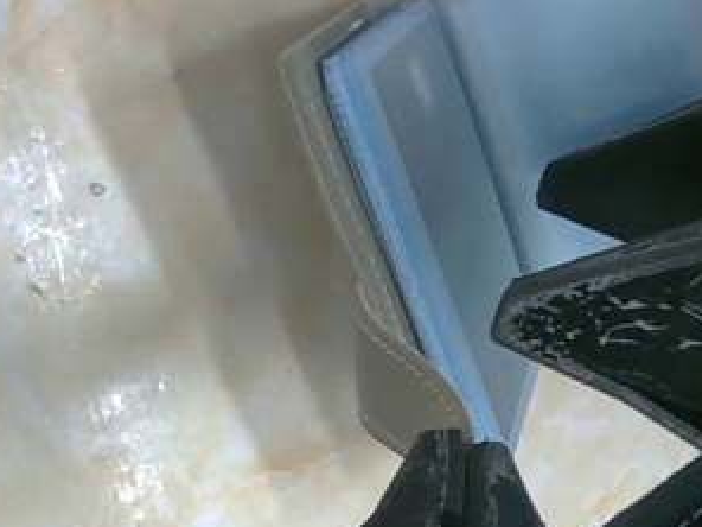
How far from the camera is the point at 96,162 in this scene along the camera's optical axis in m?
0.20

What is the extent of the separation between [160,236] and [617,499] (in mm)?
167

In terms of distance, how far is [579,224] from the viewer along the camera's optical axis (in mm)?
246

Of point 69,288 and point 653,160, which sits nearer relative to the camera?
point 69,288

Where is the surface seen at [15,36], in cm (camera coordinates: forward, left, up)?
(19.5, 6.0, 4.0)

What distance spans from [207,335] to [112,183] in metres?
0.04

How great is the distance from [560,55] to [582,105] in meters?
0.01

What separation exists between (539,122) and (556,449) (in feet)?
0.32

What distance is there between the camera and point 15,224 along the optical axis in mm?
195

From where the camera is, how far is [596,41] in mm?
237

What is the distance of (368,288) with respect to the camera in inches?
7.61

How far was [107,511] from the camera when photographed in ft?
0.68

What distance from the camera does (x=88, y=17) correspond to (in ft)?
0.67

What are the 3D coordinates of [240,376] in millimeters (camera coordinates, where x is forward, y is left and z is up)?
(224, 23, -25)

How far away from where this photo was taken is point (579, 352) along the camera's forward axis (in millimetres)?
186

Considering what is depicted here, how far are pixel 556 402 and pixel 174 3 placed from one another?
0.15m

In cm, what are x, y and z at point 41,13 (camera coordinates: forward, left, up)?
(19.8, 5.6, 4.5)

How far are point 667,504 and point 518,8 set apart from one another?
0.17 m

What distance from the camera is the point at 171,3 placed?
0.700 feet
